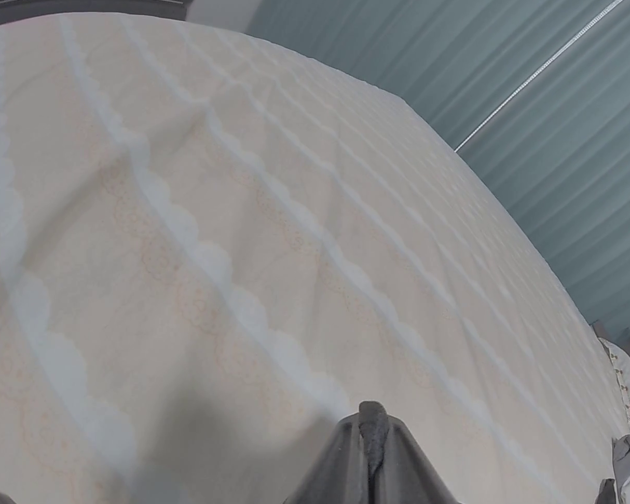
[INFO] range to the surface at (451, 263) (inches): 10.8
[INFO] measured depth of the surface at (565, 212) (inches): 38.6
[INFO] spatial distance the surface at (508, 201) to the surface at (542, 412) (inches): 50.6
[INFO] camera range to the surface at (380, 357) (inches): 5.8
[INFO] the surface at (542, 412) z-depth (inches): 7.7
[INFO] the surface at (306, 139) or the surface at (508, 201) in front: surface at (306, 139)
